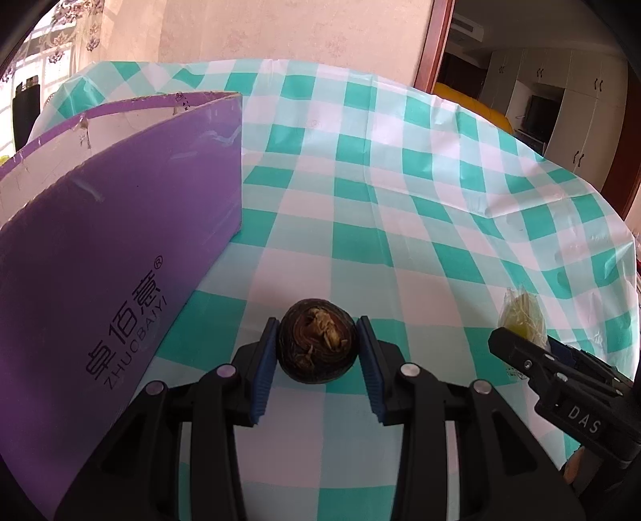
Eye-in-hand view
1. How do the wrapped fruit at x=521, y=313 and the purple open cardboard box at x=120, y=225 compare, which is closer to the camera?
The purple open cardboard box.
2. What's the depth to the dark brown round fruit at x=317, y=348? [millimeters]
99 millimeters.
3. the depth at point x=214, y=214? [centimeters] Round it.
16 centimeters.
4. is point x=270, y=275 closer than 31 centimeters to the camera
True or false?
True.
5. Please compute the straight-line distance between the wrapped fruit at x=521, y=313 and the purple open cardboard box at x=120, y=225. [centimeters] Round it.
21 centimeters.
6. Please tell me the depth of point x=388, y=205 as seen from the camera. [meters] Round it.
0.30 meters.
